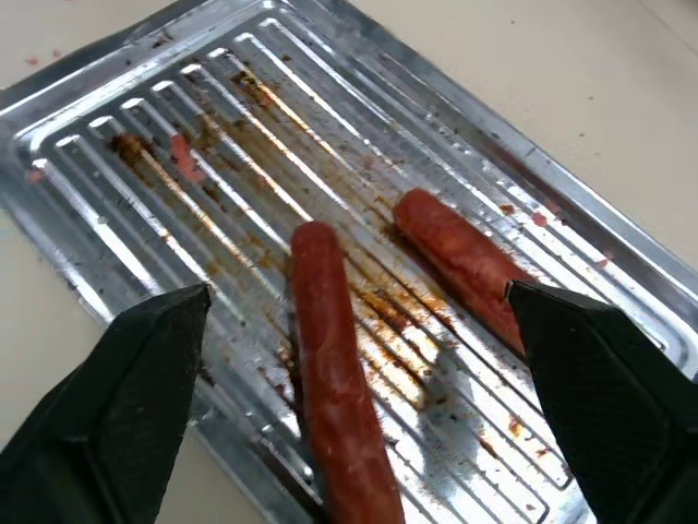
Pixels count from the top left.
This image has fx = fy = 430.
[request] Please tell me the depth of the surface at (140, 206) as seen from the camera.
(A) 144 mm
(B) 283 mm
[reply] (A)
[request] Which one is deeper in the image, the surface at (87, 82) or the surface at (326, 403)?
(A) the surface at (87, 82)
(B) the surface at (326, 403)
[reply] (A)
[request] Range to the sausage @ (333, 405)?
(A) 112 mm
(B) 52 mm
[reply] (A)
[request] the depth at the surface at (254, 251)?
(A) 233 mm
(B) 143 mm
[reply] (B)
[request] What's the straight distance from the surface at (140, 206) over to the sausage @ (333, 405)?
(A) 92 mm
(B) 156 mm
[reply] (A)
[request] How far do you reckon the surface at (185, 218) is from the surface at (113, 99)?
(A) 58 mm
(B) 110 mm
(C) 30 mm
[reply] (A)
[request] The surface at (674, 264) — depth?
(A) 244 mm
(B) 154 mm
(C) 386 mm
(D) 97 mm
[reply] (B)
